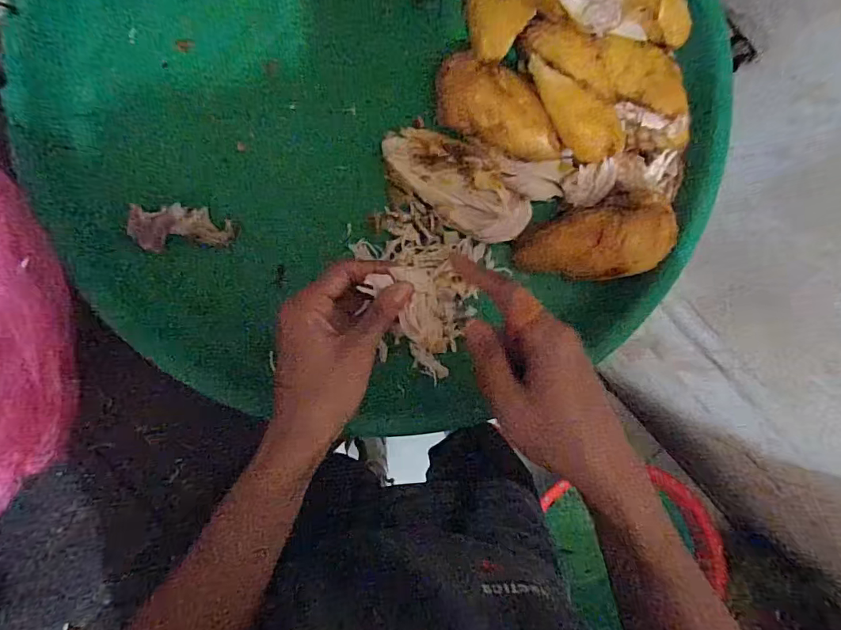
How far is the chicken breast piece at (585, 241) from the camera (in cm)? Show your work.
Endpoints: (512, 254), (678, 234)
Actual span: about 14.0 cm
Span in pixels = sqrt((678 - 512)^2 + (254 - 234)^2) = 167 px
Focal length: about 460 px
Depth = focal length * actual span / span in pixels = 460 * 14.0 / 167 = 38.6 cm
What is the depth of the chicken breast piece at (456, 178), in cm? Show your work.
Endpoints: (389, 132), (517, 236)
Actual span: about 14.1 cm
Span in pixels = sqrt((517 - 389)^2 + (236 - 132)^2) = 165 px
Depth = focal length * actual span / span in pixels = 460 * 14.1 / 165 = 39.3 cm
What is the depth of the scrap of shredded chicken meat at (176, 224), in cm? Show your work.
Endpoints: (126, 229), (237, 226)
Actual span: about 9.3 cm
Span in pixels = sqrt((237 - 126)^2 + (229 - 226)^2) = 111 px
Depth = focal length * actual span / span in pixels = 460 * 9.3 / 111 = 38.5 cm
